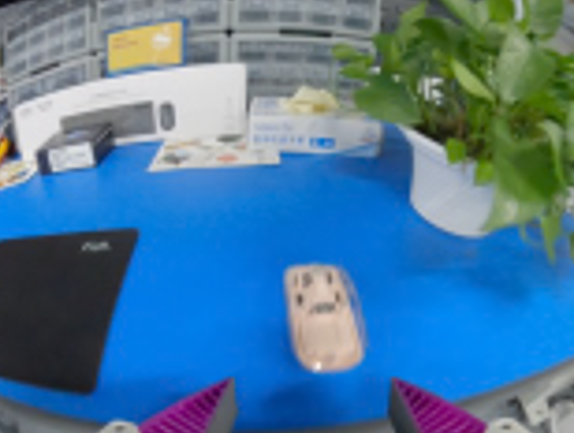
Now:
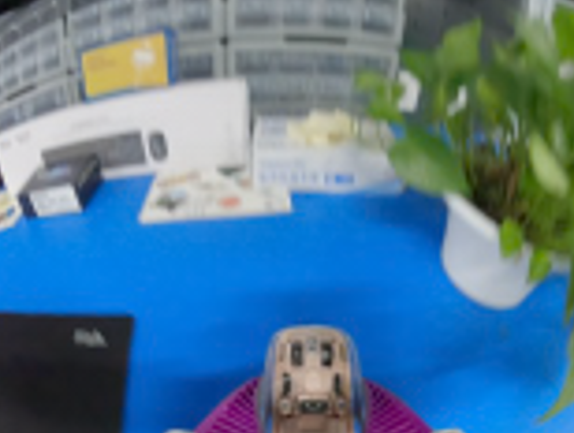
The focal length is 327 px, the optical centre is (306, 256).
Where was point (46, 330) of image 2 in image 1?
[55, 245]
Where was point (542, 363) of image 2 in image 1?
[510, 283]
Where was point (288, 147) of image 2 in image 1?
[279, 114]
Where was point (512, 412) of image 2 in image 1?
[482, 315]
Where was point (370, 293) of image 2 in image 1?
[345, 218]
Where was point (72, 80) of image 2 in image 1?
[94, 59]
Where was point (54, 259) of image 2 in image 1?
[67, 199]
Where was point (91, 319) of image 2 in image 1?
[98, 233]
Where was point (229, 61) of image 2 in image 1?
[232, 50]
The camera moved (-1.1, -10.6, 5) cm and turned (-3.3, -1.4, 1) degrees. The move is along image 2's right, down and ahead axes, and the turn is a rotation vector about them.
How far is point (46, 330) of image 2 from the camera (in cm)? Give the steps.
Match in image 1: (55, 245)
Lens distortion: too large to triangulate
Depth ≈ 26.2 cm
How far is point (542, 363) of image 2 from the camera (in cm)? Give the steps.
Match in image 1: (510, 283)
Lens distortion: too large to triangulate
Depth ≈ 26.6 cm
